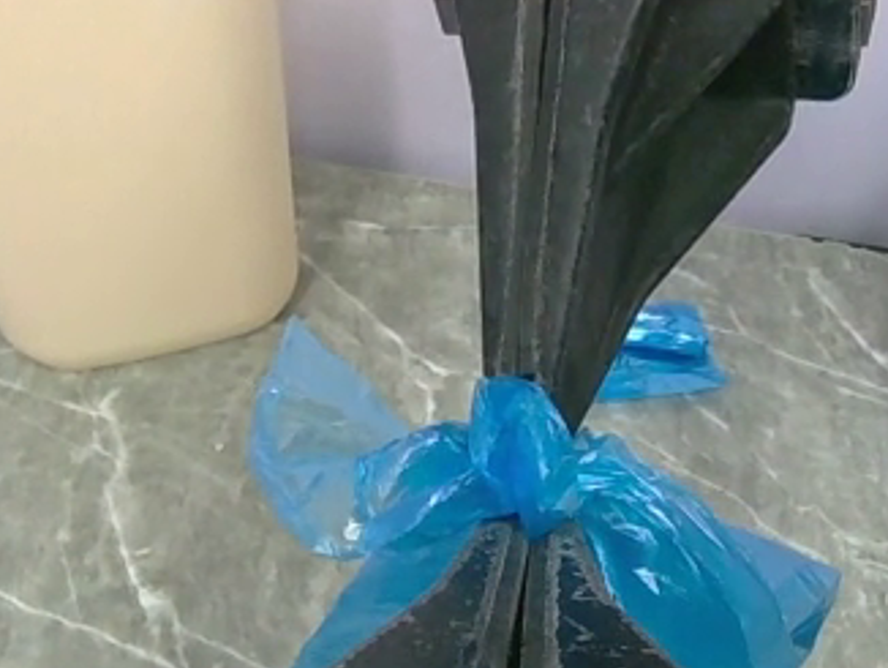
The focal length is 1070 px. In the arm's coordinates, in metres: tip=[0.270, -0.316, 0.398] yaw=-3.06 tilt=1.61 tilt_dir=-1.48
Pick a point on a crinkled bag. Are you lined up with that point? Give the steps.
Crinkled bag: at (725, 595)
Spot straight below the gripper: (537, 531)
Offset right in the picture ~ 0.028 m
Offset up in the picture ~ 0.001 m
Picture right, in the arm's axes = (cos(yaw), sin(yaw)) = (cos(-3.06), sin(-3.06)) = (-0.997, -0.082)
Picture up, in the arm's axes = (-sin(yaw), cos(yaw)) = (0.082, -0.997)
Move = offset right * picture right + offset up * picture up = 0.028 * (-0.997, -0.082) + 0.001 * (0.082, -0.997) = (-0.028, -0.003) m
Goal = tip + move = (0.270, -0.316) + (-0.028, -0.003) = (0.242, -0.319) m
Length of the move = sqrt((-0.028)**2 + (-0.003)**2) = 0.028 m
Lined up (within 0.02 m)? 0.028 >= 0.02, so no
